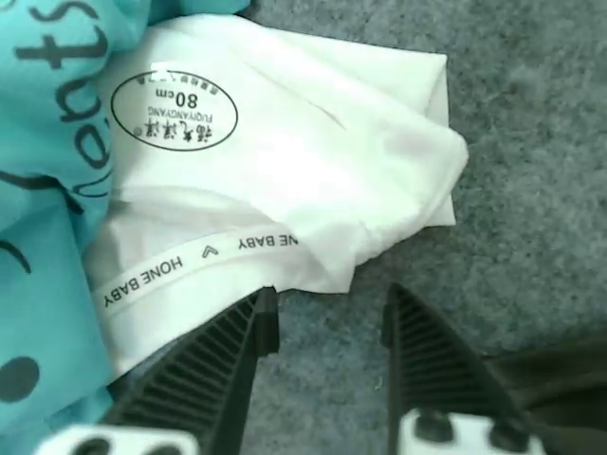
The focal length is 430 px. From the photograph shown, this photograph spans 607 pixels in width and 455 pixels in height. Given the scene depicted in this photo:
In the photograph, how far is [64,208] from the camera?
11.9 cm

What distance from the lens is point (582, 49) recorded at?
0.482ft

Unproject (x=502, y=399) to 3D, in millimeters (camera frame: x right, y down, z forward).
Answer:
(38, 33, 83)

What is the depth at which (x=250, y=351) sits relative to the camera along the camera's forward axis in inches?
4.27

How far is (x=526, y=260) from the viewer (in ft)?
0.501

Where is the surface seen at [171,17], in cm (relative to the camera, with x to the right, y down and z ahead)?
(-3.7, -6.0, 12.2)

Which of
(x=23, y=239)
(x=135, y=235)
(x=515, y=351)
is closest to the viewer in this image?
(x=23, y=239)

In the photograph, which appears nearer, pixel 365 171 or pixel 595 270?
pixel 365 171

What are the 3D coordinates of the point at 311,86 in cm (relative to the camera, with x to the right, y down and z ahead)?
(0.3, -4.0, 12.0)

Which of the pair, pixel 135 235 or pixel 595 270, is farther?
pixel 595 270

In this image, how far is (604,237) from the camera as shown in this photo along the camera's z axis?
6.10 inches

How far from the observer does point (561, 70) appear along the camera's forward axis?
14.7 centimetres

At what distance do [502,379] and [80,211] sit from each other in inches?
5.87

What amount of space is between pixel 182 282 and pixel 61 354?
0.125ft

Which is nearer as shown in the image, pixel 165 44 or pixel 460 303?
pixel 165 44

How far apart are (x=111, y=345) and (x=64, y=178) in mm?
62

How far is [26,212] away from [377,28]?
0.115 metres

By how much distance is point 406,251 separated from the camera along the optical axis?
14.8 cm

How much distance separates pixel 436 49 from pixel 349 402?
12.3cm

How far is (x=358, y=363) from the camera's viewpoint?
0.493 ft

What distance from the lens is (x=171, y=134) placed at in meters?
0.118

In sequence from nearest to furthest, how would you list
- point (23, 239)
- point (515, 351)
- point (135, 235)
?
point (23, 239), point (135, 235), point (515, 351)

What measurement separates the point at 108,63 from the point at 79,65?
0.084ft
